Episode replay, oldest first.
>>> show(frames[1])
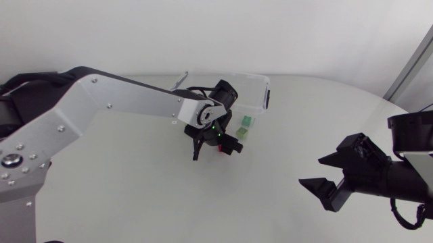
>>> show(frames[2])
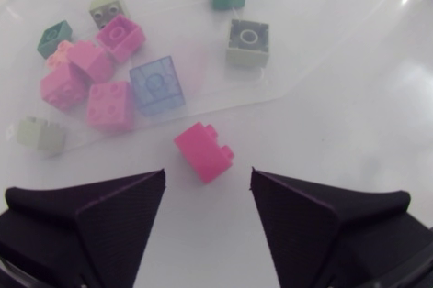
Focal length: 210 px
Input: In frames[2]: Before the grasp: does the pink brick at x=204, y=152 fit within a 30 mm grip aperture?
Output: yes
